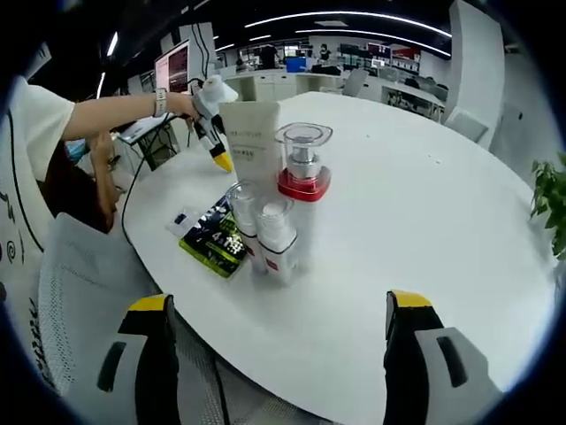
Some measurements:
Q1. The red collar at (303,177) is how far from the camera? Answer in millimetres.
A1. 138

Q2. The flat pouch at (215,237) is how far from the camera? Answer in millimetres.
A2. 270

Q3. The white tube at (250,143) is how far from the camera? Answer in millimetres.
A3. 143

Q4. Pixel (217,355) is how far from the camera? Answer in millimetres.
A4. 172

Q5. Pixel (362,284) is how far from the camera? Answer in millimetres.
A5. 203

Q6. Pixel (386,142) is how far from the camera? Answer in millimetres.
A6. 448

